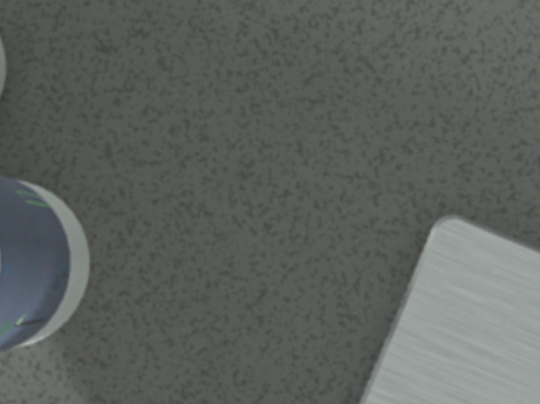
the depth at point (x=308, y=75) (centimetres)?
It's about 57.0 cm away.

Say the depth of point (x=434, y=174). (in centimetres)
Looks like 56.5 cm.

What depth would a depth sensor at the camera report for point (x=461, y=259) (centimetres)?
55.0 cm.

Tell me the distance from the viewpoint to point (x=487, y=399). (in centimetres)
54.6 cm or so.

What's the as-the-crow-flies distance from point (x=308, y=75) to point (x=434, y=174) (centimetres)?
Close to 7.3 cm.

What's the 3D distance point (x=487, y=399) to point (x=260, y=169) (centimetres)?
~14.4 cm

